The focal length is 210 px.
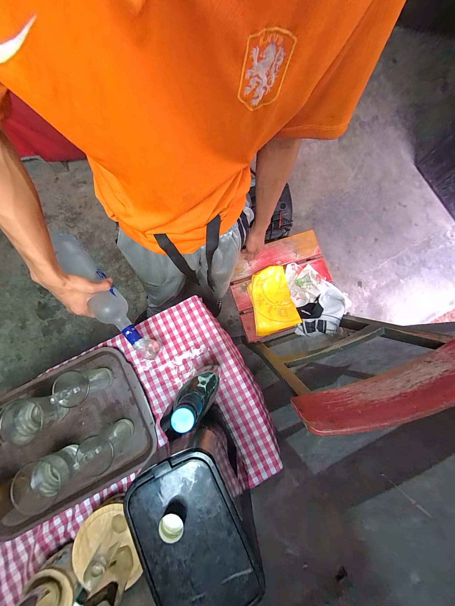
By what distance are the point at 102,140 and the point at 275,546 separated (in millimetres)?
675

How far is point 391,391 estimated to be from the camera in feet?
1.30

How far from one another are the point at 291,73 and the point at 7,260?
67.25 inches

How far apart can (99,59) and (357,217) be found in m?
1.53

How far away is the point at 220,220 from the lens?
40.1 cm

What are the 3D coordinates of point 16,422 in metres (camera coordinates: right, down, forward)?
(-0.472, 0.267, 0.475)

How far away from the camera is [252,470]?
1.668ft

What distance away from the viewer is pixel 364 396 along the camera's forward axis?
0.40m

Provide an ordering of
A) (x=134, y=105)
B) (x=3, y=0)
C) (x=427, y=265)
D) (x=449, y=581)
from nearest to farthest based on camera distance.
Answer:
(x=3, y=0) < (x=134, y=105) < (x=449, y=581) < (x=427, y=265)

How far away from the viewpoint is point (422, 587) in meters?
0.24

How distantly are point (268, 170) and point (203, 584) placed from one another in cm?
63.2

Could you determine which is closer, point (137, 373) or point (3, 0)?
point (3, 0)

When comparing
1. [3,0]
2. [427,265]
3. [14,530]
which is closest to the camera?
[3,0]

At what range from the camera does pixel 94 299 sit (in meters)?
0.47

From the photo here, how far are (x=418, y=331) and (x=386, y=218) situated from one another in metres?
1.15

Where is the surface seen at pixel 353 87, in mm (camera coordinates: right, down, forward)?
(151, -258, 254)

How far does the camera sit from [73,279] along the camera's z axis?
0.43 meters

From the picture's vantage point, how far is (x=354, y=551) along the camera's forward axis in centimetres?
30.5

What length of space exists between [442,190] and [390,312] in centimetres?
87.2

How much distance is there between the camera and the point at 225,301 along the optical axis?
126.3cm

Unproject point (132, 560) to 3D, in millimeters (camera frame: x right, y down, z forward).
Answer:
(-191, 517, 425)

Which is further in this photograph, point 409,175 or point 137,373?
point 409,175

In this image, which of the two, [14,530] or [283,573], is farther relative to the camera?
[14,530]
